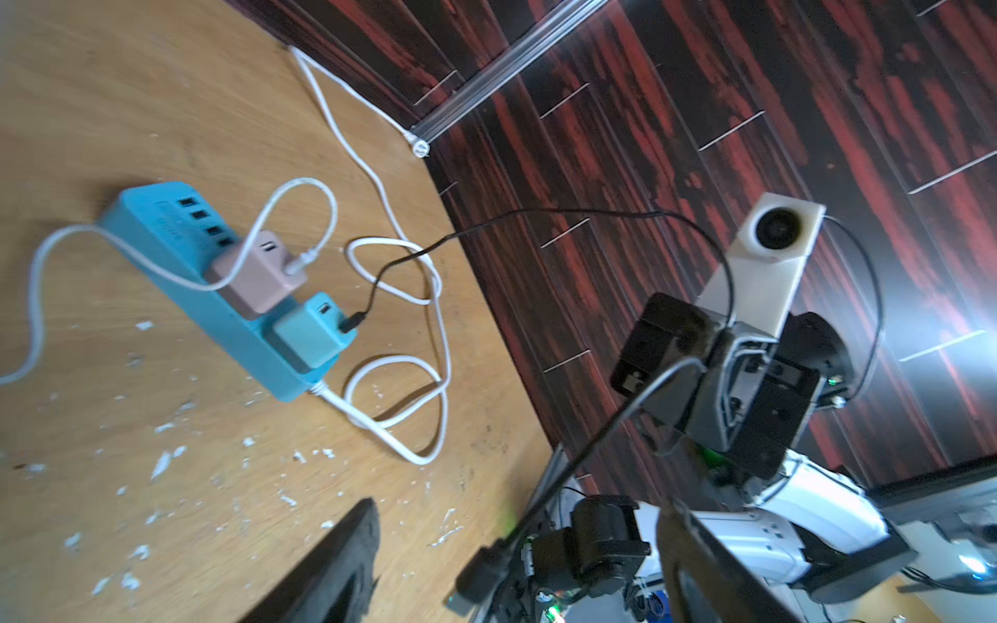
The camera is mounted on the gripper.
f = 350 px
**Question:** By how much should the gripper move forward to bring its tips level with the blue power strip at pixel <140, 216>? (Unit: inches) Roughly is fine. Leave out the unit.
**Answer:** 6

**Question:** Camera frame question: should the TCP go up or down to point at the blue power strip at pixel <140, 216>?
**Answer:** up

**Question:** In this wrist-cam shot, is the blue power strip at pixel <140, 216> on the left or the right side of the fingers?
**Answer:** left

